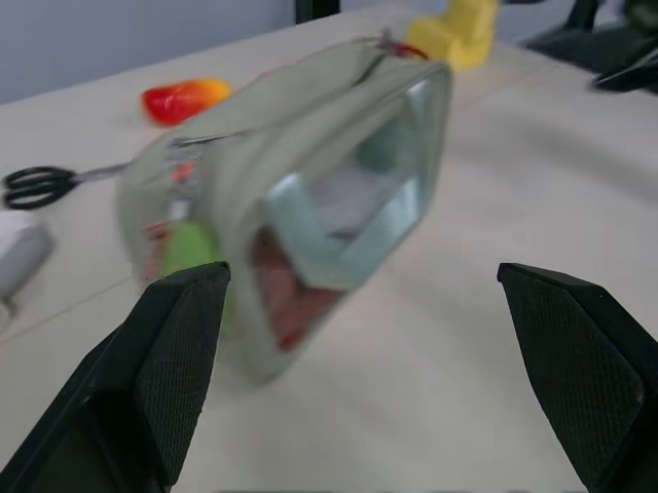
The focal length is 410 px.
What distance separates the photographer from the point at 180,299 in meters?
0.073

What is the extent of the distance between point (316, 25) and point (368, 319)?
2.075ft

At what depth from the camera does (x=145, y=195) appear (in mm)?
194

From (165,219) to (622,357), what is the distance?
0.582 feet

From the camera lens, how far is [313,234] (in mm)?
227

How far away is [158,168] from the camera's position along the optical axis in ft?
0.644

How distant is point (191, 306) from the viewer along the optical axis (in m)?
0.078

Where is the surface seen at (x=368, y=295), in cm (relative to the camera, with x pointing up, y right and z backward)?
(-3.9, 3.2, -32.7)

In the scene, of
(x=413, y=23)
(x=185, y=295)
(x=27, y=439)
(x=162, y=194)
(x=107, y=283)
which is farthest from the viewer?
(x=413, y=23)

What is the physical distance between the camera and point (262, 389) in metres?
0.271

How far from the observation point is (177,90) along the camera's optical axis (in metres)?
0.470

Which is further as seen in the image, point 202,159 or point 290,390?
point 290,390

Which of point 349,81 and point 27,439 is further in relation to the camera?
point 349,81

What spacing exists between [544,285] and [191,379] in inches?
2.80

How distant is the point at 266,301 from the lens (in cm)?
23.0

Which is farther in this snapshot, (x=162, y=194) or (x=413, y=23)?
(x=413, y=23)

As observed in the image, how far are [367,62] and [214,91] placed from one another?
10.49 inches

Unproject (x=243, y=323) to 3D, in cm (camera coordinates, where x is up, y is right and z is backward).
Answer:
(-4.1, -4.6, -21.8)

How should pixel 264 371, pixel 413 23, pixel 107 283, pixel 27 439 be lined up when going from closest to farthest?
pixel 27 439
pixel 264 371
pixel 107 283
pixel 413 23

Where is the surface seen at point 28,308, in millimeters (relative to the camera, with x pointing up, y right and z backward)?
(-48, -233, -311)

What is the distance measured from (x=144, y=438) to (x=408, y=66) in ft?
0.927

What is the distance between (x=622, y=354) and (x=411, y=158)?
10.50 inches

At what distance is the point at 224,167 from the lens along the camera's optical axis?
18.7cm
